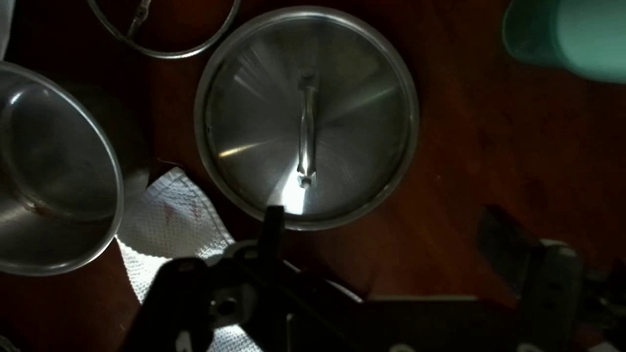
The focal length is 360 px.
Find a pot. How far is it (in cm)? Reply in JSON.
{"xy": [53, 136], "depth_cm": 31.5}
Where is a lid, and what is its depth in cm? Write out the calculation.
Location: (357, 131)
Edges: (199, 82), (413, 153)
Apparent span = √((413 − 199)² + (153 − 82)²) = 225 px
Actual span ≈ 19.2 cm
Distance from the camera = focal length × actual span ÷ apparent span = 360 × 19.2 ÷ 225 = 30.7 cm
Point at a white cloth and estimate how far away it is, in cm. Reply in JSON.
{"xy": [170, 220], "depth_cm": 34.4}
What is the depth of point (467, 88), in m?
0.308
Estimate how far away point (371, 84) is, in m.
0.301
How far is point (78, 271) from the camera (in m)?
0.364
